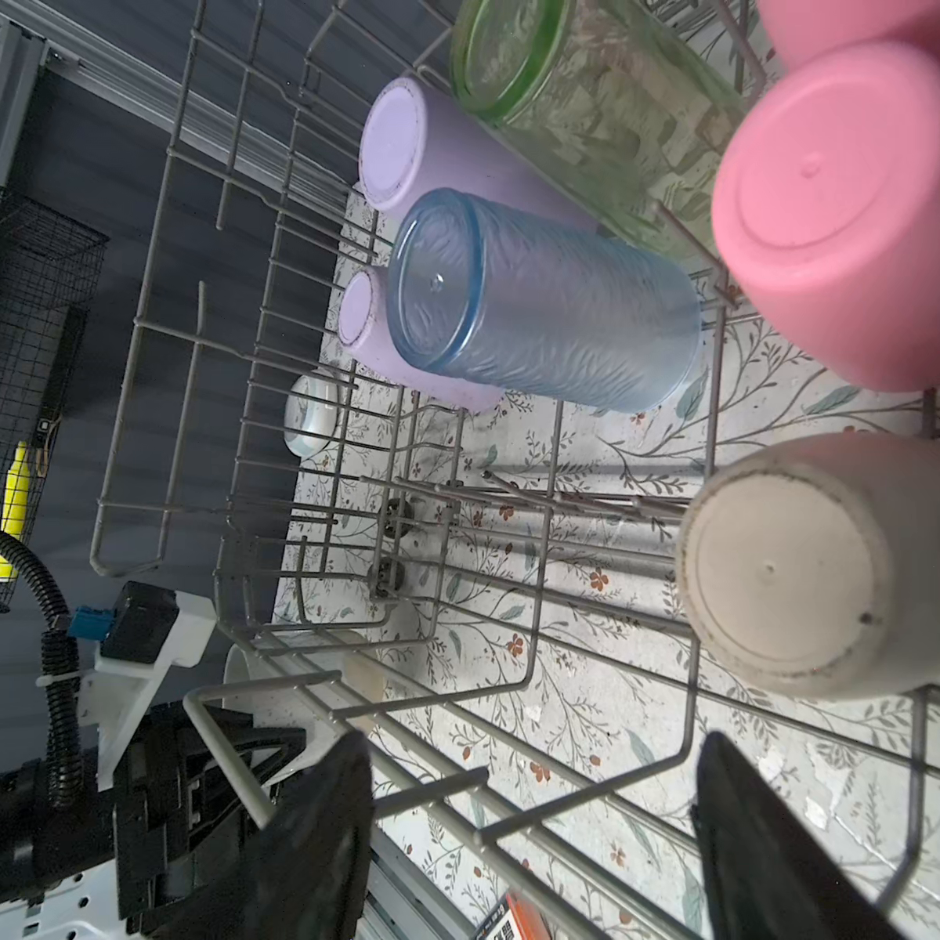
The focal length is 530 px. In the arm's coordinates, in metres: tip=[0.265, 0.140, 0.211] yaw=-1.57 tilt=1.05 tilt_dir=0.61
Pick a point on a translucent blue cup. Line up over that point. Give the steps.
Translucent blue cup: pixel (526, 305)
Spot straight below the gripper: (855, 691)
Error right in the image: about -0.055 m
Error up in the image: about 0.141 m
Image right, in the arm's axes = (cos(yaw), sin(yaw)) = (cos(-1.57), sin(-1.57)) = (0.001, -1.000)
Image up, in the arm's axes = (-sin(yaw), cos(yaw)) = (1.000, 0.001)
Move = error right * image right + error up * image up = -0.055 * (0.001, -1.000) + 0.141 * (1.000, 0.001) = (0.141, 0.055) m
New position = tip + move = (0.265, 0.140) + (0.141, 0.055) = (0.406, 0.195) m
Distance to move = sqrt(0.141^2 + 0.055^2) = 0.151 m
Lined up to begin with (within 0.02 m)? 0.151 >= 0.02, so no
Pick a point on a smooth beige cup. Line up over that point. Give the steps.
Smooth beige cup: pixel (855, 556)
Spot straight below the gripper: (855, 691)
Error right in the image: about 0.046 m
Error up in the image: about 0.034 m
Image right, in the arm's axes = (cos(yaw), sin(yaw)) = (cos(-1.57), sin(-1.57)) = (0.001, -1.000)
Image up, in the arm's axes = (-sin(yaw), cos(yaw)) = (1.000, 0.001)
Move = error right * image right + error up * image up = 0.046 * (0.001, -1.000) + 0.034 * (1.000, 0.001) = (0.034, -0.046) m
New position = tip + move = (0.265, 0.140) + (0.034, -0.046) = (0.299, 0.094) m
Distance to move = sqrt(0.034^2 + (-0.046)^2) = 0.057 m
Lined up to begin with (within 0.02 m)? 0.057 >= 0.02, so no
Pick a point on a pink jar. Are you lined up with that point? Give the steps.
Pink jar: pixel (876, 217)
Spot straight below the gripper: (855, 691)
Error right in the image: about 0.063 m
Error up in the image: about 0.110 m
Image right, in the arm's axes = (cos(yaw), sin(yaw)) = (cos(-1.57), sin(-1.57)) = (0.001, -1.000)
Image up, in the arm's axes = (-sin(yaw), cos(yaw)) = (1.000, 0.001)
Move = error right * image right + error up * image up = 0.063 * (0.001, -1.000) + 0.110 * (1.000, 0.001) = (0.110, -0.063) m
New position = tip + move = (0.265, 0.140) + (0.110, -0.063) = (0.375, 0.077) m
Distance to move = sqrt(0.110^2 + (-0.063)^2) = 0.127 m
Lined up (within 0.02 m)? 0.127 >= 0.02, so no
